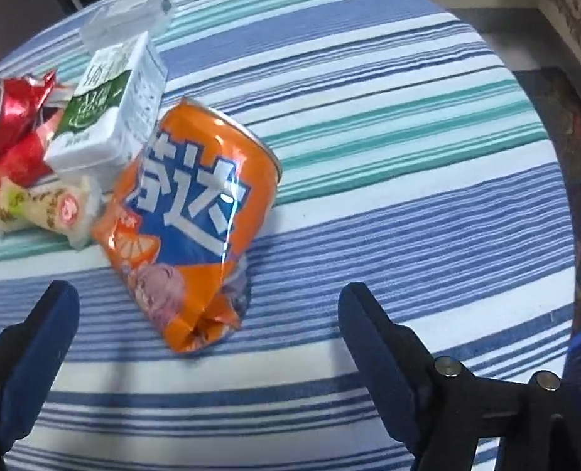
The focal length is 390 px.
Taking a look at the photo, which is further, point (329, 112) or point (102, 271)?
point (329, 112)

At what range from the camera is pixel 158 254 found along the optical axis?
0.13 m

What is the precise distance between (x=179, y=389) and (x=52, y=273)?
9.9cm

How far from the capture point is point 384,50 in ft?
0.72

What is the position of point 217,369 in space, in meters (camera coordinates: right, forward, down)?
(-0.026, 0.139, 0.051)

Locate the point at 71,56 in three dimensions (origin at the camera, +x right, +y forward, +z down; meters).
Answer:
(-0.221, 0.318, -0.184)

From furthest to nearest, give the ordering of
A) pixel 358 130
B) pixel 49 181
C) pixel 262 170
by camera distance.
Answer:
pixel 49 181 > pixel 358 130 > pixel 262 170

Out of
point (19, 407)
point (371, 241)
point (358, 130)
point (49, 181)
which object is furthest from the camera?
point (49, 181)

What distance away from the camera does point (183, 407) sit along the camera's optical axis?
0.13 metres

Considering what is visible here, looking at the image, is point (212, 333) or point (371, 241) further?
point (371, 241)

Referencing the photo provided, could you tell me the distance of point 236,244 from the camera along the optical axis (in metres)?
0.13

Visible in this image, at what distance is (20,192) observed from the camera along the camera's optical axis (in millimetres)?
181

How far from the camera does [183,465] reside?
12.0cm

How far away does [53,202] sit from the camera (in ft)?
0.56

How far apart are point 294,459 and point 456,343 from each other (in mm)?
69

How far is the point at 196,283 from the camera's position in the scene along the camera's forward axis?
12.3cm

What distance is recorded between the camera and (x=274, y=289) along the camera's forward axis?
0.503 ft

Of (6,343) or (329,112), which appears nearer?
(6,343)

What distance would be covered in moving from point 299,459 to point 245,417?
0.083 ft

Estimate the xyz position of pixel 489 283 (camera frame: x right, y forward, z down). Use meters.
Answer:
(0.079, 0.138, 0.021)

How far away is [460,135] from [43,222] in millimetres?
220

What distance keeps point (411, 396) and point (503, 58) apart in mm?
1009
